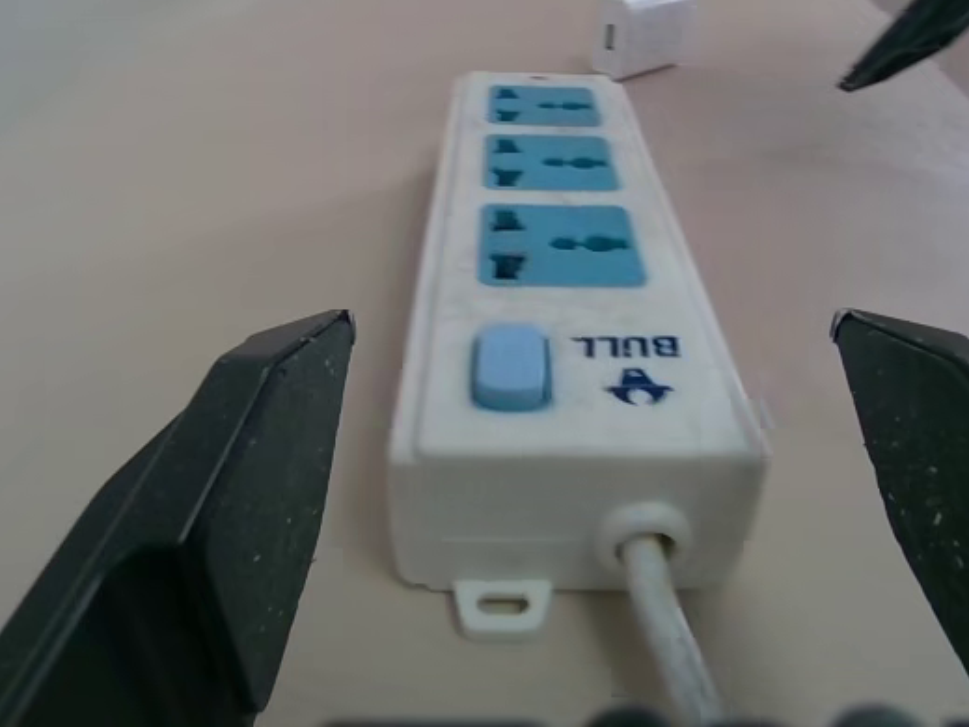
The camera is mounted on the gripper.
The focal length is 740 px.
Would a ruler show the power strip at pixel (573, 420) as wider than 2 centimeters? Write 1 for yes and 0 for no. 1
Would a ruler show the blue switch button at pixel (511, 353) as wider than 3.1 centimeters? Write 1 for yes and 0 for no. 0
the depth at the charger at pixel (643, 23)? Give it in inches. The camera is 13 inches from the charger at pixel (643, 23).
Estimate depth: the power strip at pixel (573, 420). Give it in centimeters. The depth is 12 centimeters.
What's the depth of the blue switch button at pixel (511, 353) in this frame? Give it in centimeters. It's roughly 12 centimeters from the lens.
